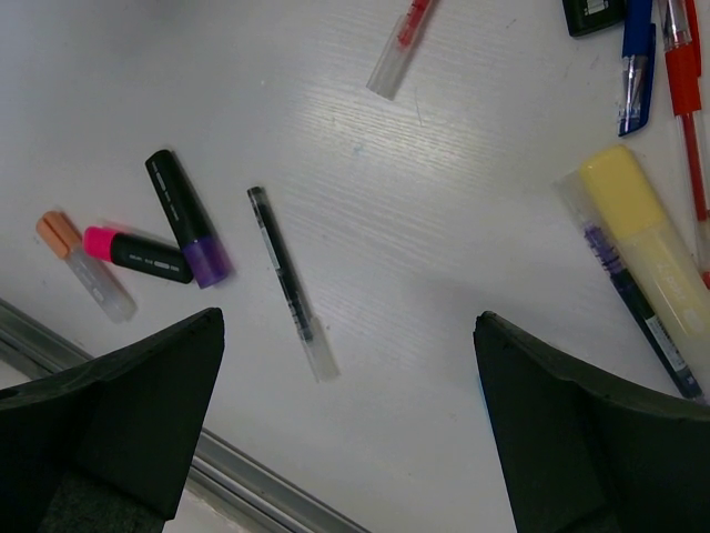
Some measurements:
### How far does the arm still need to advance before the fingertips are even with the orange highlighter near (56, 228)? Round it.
Approx. 0.18 m.

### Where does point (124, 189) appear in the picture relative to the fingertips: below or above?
In the picture, point (124, 189) is above the fingertips.

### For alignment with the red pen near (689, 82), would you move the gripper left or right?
Right, I think.

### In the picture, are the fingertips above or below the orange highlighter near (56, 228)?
In the picture, the fingertips are below the orange highlighter near (56, 228).

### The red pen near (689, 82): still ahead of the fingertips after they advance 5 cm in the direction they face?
Yes

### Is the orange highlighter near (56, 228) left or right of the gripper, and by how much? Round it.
I'd say 0.26 m left.

